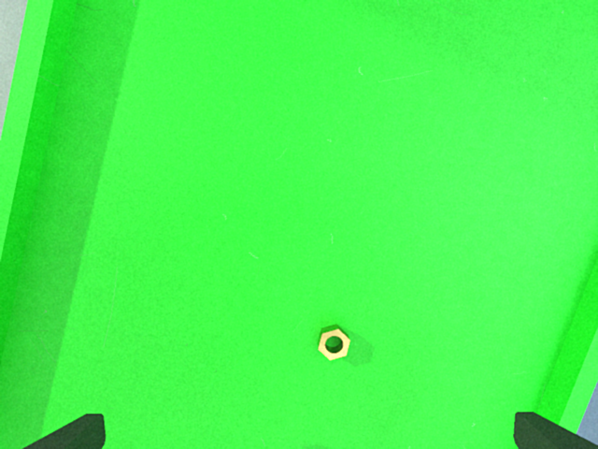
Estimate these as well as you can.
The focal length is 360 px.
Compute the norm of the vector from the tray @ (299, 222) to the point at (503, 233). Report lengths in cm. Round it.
The distance of the tray @ (299, 222) from the point at (503, 233) is about 7 centimetres.
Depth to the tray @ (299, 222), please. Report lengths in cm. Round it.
The tray @ (299, 222) is at a depth of 12 centimetres.
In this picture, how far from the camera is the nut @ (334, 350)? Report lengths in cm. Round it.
The z-distance from the camera to the nut @ (334, 350) is 13 centimetres.
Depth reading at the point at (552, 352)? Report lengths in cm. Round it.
The range from the camera to the point at (552, 352) is 13 centimetres.
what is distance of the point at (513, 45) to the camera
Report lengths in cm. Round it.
The point at (513, 45) has a depth from the camera of 12 centimetres.
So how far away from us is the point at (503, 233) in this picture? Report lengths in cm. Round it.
By my estimate, the point at (503, 233) is 12 centimetres from the camera.
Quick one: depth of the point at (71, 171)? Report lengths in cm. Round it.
The point at (71, 171) is at a depth of 12 centimetres.
